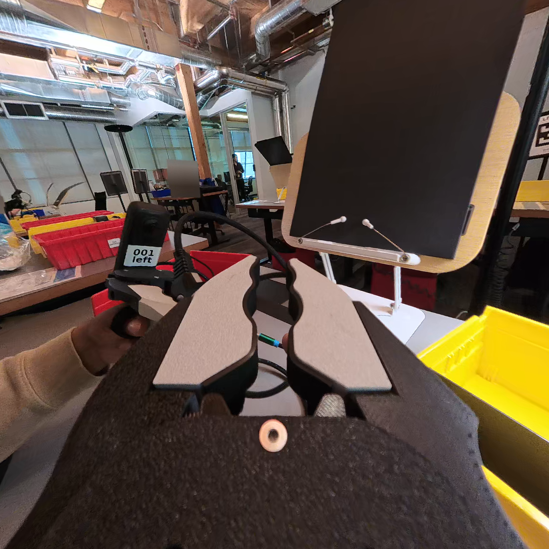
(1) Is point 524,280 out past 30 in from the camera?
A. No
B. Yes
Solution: B.
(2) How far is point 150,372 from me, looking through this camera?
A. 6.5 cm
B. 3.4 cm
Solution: A.
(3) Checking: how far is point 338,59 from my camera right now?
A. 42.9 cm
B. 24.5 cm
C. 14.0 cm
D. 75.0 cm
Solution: A.
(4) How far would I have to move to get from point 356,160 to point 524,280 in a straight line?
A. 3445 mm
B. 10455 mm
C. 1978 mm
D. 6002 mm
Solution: C.
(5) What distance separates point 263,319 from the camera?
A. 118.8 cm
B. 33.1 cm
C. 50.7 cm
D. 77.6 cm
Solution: C.
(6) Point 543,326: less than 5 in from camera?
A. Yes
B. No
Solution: B.
